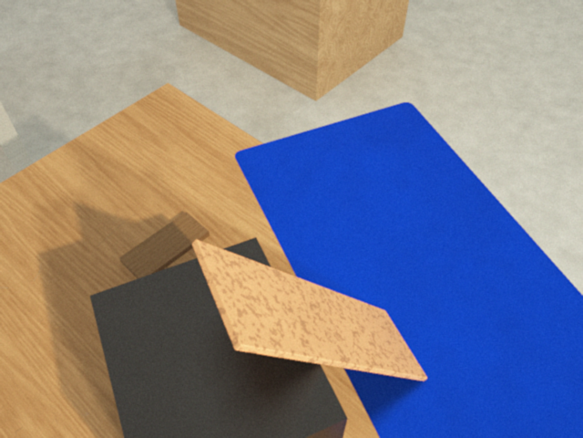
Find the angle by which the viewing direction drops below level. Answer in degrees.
51 deg
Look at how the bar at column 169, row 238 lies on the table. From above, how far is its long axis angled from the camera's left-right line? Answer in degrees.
45 deg
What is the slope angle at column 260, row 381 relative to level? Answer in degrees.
0 deg
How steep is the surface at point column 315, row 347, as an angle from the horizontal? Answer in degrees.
52 deg
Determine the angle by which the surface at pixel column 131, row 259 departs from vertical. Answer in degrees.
90 deg
